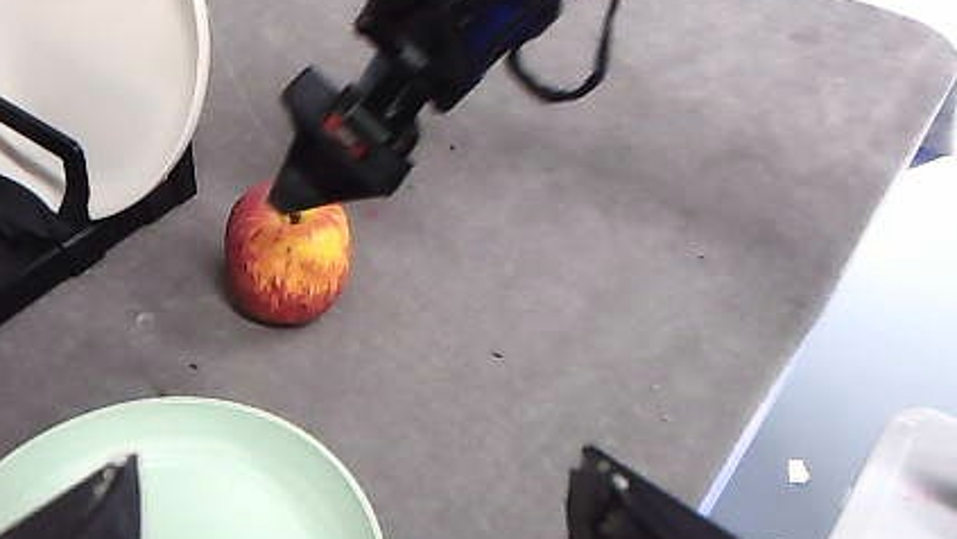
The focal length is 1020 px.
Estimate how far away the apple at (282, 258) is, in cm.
54.6
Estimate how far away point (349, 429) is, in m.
0.524
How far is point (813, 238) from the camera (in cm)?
62.8
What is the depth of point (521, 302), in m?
0.588
